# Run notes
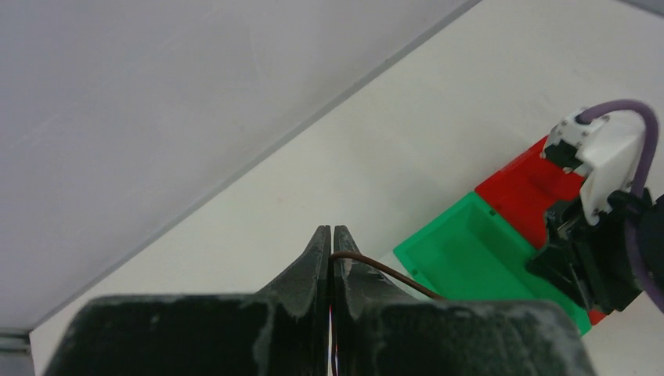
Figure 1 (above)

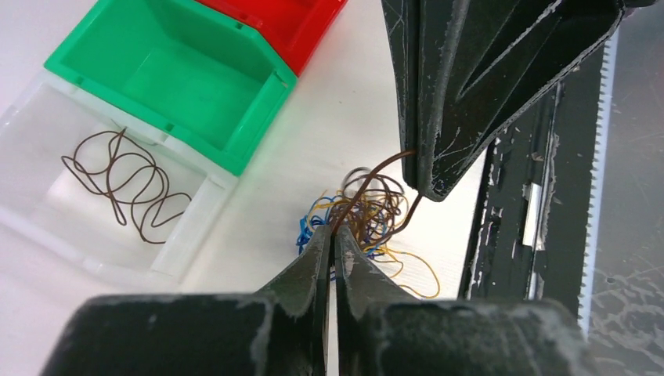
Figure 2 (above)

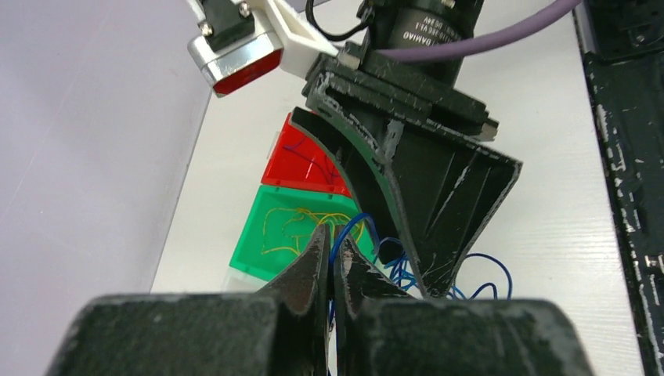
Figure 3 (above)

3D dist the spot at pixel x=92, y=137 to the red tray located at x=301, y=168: 15.3 inches.
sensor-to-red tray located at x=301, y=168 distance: 21.0 inches.
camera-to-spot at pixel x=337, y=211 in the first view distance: 20.1 inches.
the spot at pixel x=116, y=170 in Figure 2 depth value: 13.6 inches.
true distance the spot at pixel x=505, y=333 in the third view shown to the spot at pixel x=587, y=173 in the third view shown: 16.3 inches.
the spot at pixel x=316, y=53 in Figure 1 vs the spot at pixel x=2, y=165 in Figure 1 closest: The spot at pixel x=2, y=165 in Figure 1.
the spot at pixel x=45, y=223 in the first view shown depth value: 17.5 inches.
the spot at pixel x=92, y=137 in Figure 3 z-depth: 23.4 inches.
